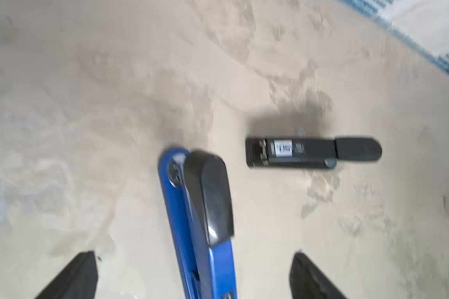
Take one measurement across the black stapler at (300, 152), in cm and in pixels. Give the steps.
True span ≈ 15.7 cm
Edges: (245, 153), (382, 152)
Span in the image = sqrt((382 - 245)^2 + (153 - 152)^2) = 137 px
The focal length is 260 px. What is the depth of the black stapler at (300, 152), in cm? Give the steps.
Distance from the camera = focal length * true span / span in the image = 260 * 15.7 / 137 = 29.8 cm
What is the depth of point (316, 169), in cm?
34.1
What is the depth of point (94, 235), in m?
0.210
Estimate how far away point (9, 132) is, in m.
0.196
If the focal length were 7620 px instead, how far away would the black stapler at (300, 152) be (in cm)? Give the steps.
Distance from the camera = focal length * true span / span in the image = 7620 * 15.7 / 137 = 873.2 cm
